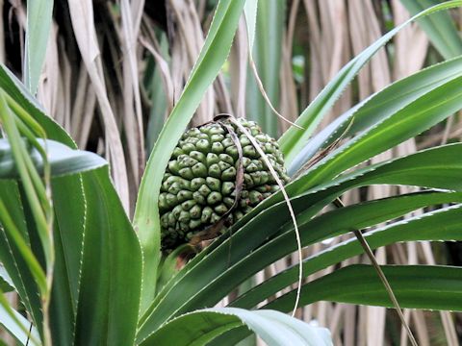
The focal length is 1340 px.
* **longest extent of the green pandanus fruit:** 0.19 metres
